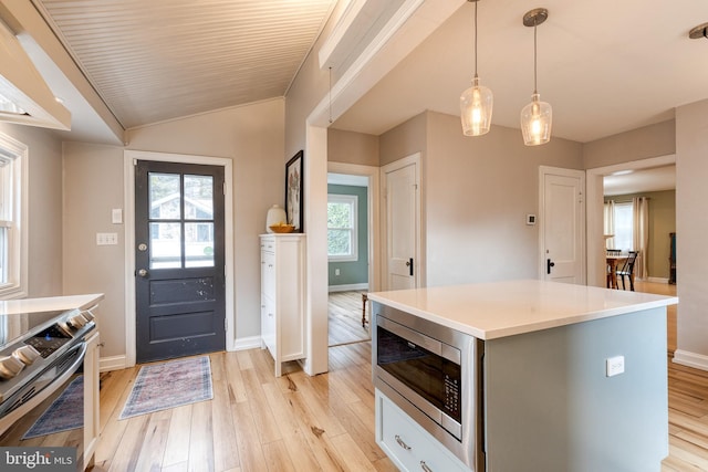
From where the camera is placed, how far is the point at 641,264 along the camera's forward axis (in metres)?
8.26

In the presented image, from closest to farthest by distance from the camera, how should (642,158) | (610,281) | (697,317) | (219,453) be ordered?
(219,453) < (697,317) < (642,158) < (610,281)

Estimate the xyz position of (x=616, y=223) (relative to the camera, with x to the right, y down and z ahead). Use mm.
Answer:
(7374, -342, 8812)

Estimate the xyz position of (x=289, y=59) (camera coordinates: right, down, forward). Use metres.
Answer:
(-0.54, -1.48, 2.63)

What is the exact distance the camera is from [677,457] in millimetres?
1741

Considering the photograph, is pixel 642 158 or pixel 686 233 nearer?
pixel 686 233

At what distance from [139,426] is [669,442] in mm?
3263

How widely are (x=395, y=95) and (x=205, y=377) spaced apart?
3009 mm

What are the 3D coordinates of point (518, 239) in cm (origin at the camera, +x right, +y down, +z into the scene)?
(197, 4, 376)

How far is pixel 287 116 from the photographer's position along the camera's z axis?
341 centimetres

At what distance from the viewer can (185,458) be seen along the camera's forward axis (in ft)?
5.68

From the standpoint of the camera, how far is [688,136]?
9.95 feet

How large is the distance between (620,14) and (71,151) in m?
4.19

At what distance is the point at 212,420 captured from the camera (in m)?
2.08

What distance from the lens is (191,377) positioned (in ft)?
8.79

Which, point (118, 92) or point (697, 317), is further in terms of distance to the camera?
point (697, 317)

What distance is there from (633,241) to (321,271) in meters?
9.51

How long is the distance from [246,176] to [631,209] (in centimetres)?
999

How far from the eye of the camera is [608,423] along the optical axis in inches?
51.8

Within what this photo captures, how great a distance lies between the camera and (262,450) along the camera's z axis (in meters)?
1.80

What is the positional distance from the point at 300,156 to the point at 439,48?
4.73 feet

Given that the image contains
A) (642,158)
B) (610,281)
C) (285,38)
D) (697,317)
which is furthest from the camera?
(610,281)

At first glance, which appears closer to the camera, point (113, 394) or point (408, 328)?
point (408, 328)
